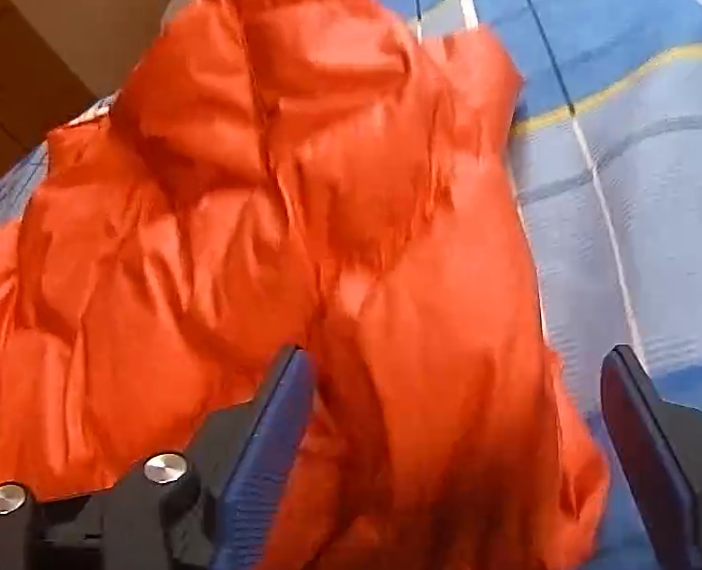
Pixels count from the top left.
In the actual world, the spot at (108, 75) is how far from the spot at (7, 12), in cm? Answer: around 42.5 centimeters
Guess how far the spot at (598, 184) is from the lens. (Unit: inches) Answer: around 9.1 inches
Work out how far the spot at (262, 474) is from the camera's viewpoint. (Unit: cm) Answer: around 9.1 centimeters
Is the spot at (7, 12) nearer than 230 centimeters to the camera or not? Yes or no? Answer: yes
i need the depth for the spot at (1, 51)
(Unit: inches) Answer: around 56.1 inches
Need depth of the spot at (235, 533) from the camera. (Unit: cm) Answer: around 7.7 centimeters
